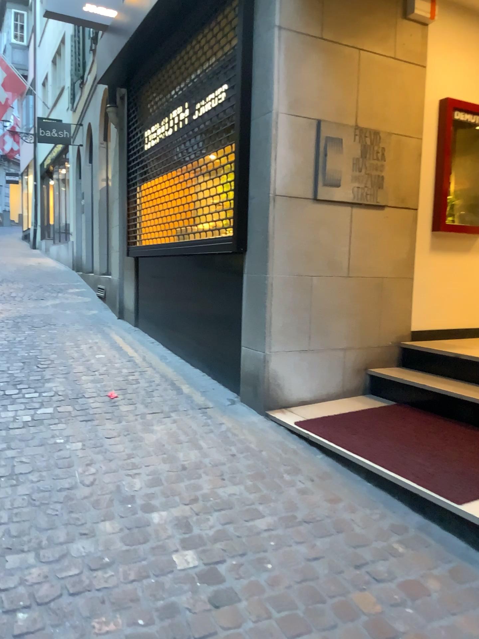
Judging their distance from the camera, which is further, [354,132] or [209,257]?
[209,257]

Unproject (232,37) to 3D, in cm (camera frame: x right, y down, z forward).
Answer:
(-4, -188, 361)

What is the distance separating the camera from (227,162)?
3.73m

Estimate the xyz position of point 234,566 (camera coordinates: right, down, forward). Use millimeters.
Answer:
(-14, 907, 1888)

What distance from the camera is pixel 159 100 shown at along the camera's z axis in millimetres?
4926

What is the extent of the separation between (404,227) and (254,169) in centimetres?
122

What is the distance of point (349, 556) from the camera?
6.49 feet

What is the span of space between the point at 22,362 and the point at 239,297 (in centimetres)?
196

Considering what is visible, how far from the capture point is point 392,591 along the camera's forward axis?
179 cm

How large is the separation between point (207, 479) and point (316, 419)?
37.2 inches

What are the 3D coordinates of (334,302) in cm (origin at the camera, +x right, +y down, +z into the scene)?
(66, -7, 365)

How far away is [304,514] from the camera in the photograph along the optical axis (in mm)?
2252

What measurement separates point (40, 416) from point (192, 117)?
259cm

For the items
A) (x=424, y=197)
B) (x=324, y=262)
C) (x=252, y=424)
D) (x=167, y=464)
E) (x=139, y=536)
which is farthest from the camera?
(x=424, y=197)

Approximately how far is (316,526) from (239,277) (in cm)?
195

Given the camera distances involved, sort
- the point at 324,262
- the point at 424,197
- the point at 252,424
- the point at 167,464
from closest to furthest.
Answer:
the point at 167,464
the point at 252,424
the point at 324,262
the point at 424,197

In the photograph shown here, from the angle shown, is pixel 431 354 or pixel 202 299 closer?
pixel 431 354

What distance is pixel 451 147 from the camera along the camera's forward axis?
163 inches

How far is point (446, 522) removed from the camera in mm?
2184

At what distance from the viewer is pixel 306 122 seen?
3404 mm

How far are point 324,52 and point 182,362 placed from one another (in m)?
2.67

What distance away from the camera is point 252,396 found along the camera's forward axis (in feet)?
11.7

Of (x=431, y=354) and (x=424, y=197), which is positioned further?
(x=424, y=197)
